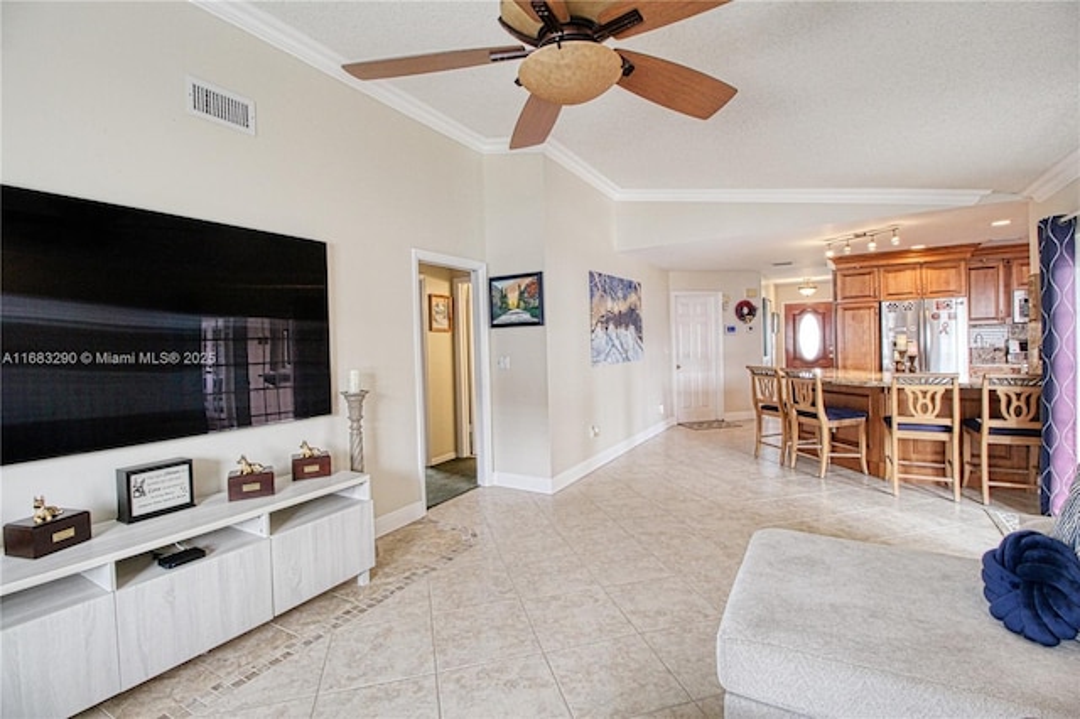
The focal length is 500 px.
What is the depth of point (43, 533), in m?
1.726
